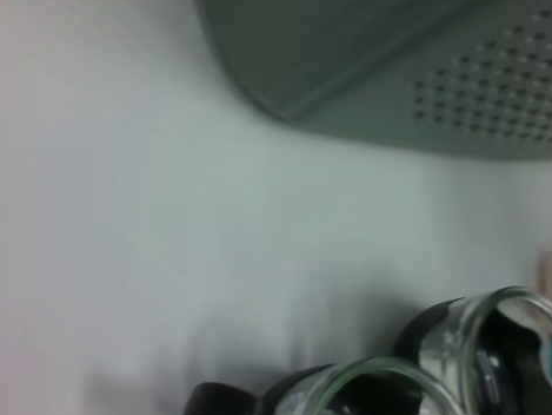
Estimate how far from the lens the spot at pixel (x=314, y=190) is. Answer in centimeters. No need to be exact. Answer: Maybe 29 centimeters.
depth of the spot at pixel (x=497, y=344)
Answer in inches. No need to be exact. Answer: The depth is 12 inches.
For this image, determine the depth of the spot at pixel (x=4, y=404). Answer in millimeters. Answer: It's about 204 millimeters away.
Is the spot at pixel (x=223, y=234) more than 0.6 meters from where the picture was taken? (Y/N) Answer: N
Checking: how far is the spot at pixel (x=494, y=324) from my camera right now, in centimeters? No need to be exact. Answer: The camera is 29 centimeters from the spot at pixel (x=494, y=324).
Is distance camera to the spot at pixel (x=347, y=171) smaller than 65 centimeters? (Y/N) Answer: Y
